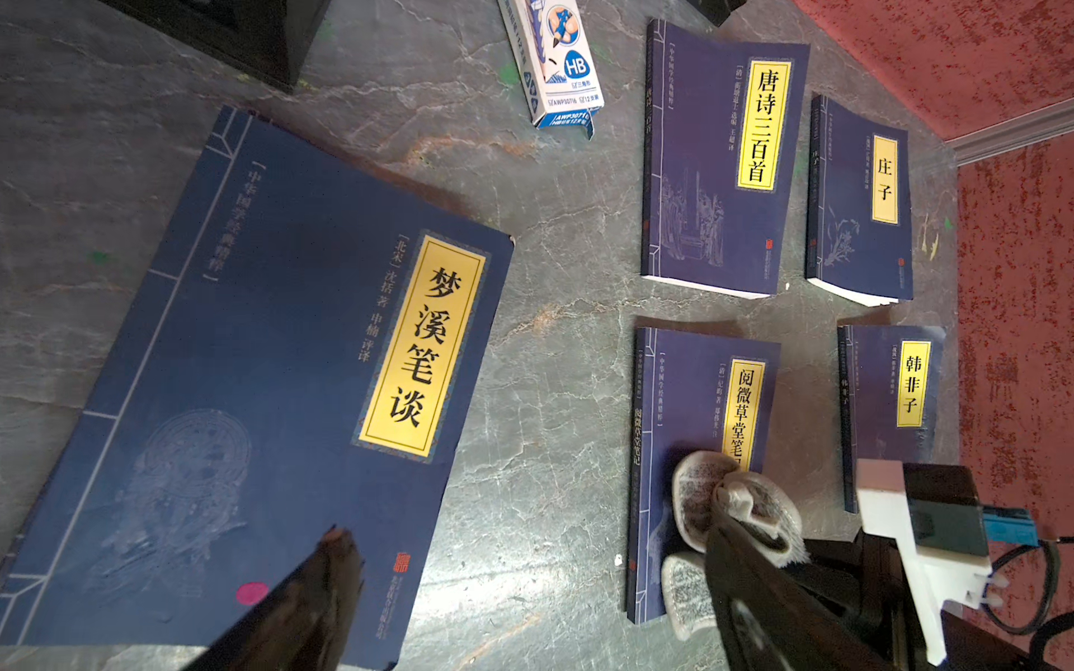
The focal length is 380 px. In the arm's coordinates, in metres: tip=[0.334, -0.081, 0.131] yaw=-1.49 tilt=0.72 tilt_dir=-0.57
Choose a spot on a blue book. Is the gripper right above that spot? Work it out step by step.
Blue book: at (273, 415)
Spot straight below the gripper: (445, 468)
Offset right in the picture: about -0.066 m
Offset up in the picture: about 0.024 m
Picture right, in the arm's axes = (cos(yaw), sin(yaw)) = (cos(-1.49), sin(-1.49)) = (0.081, -0.997)
Picture up, in the arm's axes = (-sin(yaw), cos(yaw)) = (0.997, 0.081)
Move = offset right * picture right + offset up * picture up = -0.066 * (0.081, -0.997) + 0.024 * (0.997, 0.081) = (0.019, 0.068) m
Goal = tip + move = (0.334, -0.081) + (0.019, 0.068) = (0.353, -0.013) m
Distance to move = sqrt(0.019^2 + 0.068^2) = 0.071 m
Lined up (within 0.02 m)? 0.071 >= 0.02, so no
